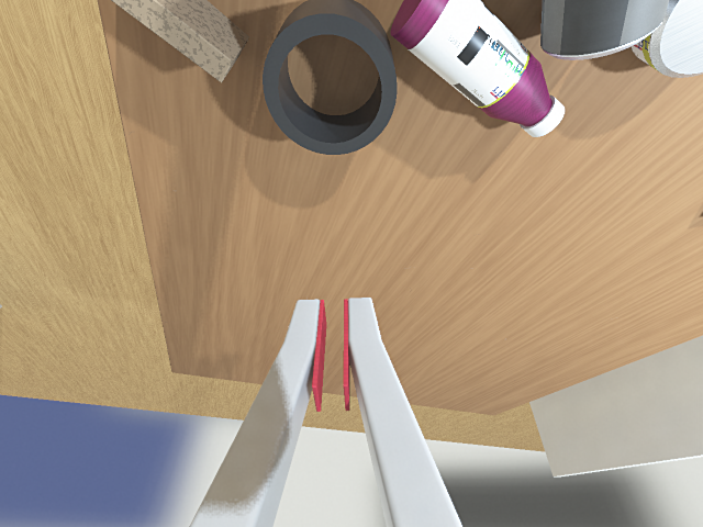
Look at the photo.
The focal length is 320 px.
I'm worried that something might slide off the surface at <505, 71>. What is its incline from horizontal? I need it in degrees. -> 18°.
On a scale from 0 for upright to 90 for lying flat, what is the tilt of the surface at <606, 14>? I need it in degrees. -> 70°.
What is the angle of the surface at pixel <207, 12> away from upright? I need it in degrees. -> 0°.
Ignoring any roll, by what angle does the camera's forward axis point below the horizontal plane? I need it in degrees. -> 40°.
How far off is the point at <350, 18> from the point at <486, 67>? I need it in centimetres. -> 9.7 cm.
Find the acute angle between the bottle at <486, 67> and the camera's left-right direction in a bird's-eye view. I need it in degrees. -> 33°.
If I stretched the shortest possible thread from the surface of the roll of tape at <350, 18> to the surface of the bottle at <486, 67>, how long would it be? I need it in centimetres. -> 0.4 cm.
